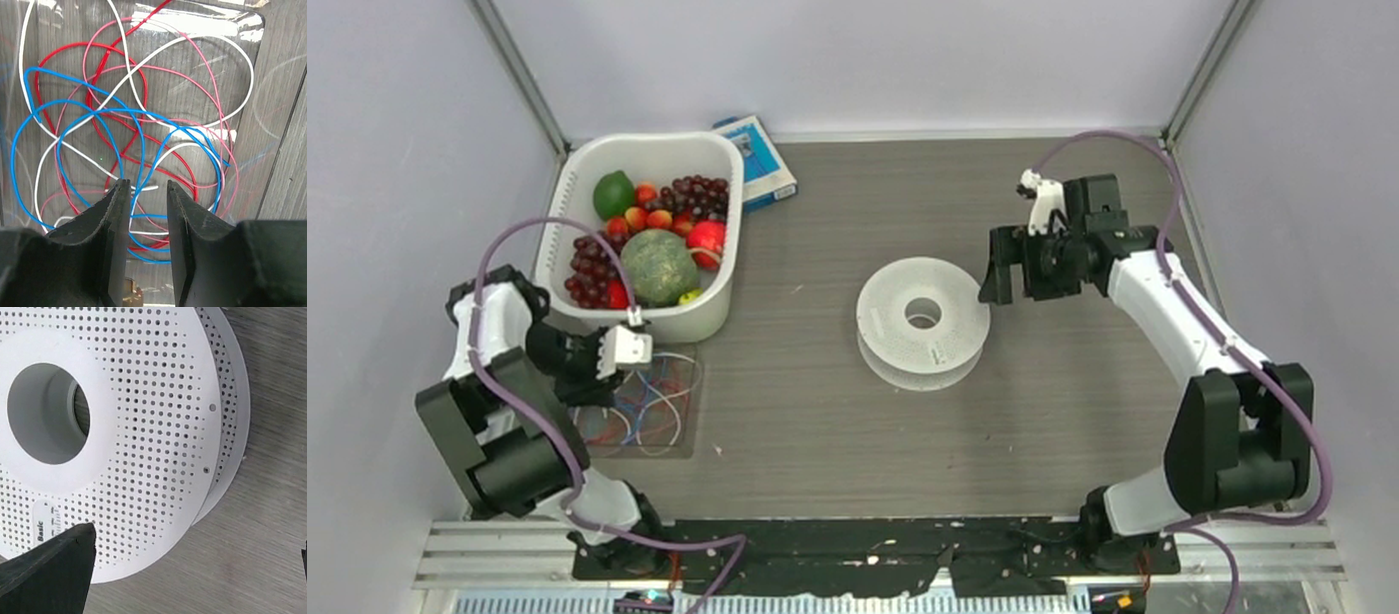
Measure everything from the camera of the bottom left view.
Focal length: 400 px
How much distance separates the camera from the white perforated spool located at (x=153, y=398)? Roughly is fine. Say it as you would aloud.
One hundred ninety-seven millimetres
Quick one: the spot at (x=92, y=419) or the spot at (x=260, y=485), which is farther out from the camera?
The spot at (x=260, y=485)
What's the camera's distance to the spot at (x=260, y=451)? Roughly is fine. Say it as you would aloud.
Two hundred forty-four millimetres
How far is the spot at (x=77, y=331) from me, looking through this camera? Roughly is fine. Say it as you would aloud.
Two hundred eight millimetres
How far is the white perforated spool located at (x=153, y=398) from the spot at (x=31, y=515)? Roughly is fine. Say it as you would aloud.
One hundred six millimetres
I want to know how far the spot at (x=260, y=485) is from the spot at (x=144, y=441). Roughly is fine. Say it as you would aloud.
Eighty-nine millimetres
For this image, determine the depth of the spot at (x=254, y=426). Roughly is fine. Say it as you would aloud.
Two hundred forty-three millimetres
